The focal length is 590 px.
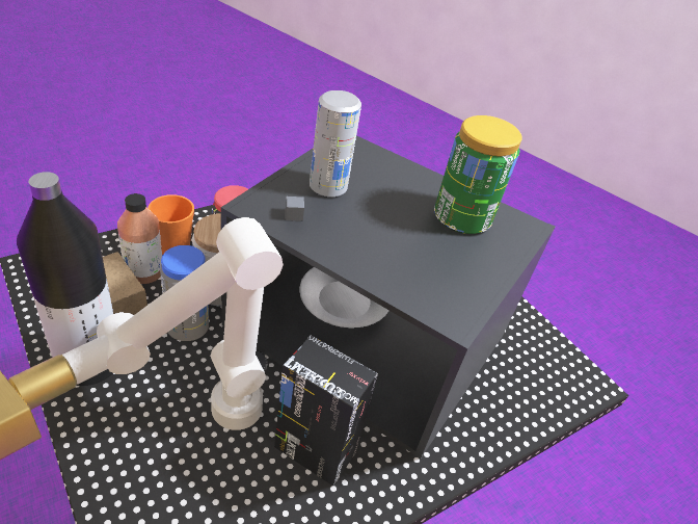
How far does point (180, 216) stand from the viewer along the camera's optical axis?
3.325 ft

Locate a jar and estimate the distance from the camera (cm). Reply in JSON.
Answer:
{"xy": [477, 174], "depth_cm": 72.0}

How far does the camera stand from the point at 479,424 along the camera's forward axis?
0.85m

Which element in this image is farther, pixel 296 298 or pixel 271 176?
pixel 296 298

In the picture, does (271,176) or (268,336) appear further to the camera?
(268,336)

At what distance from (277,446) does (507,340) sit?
0.42m

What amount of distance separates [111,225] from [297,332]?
5.524 ft

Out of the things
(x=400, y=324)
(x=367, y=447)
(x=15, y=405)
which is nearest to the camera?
(x=15, y=405)

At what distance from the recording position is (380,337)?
3.042 feet

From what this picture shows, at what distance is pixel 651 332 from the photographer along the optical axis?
2314mm

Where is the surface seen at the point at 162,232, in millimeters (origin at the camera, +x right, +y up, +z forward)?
(-305, 48, 957)

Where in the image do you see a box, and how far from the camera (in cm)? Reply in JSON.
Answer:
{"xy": [322, 408], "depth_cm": 66.1}

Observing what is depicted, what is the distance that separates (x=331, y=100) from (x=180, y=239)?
0.40 metres

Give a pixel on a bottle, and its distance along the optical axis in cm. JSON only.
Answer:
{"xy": [63, 268], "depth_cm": 65.4}

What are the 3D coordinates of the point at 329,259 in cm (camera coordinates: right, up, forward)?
(-2.4, 0.3, 71.4)

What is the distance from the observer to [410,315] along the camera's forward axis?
664 mm

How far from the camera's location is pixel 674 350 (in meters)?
2.26

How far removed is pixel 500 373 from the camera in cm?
92.1

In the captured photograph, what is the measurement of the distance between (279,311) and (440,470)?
0.34m

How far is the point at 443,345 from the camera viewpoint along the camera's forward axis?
3.061ft
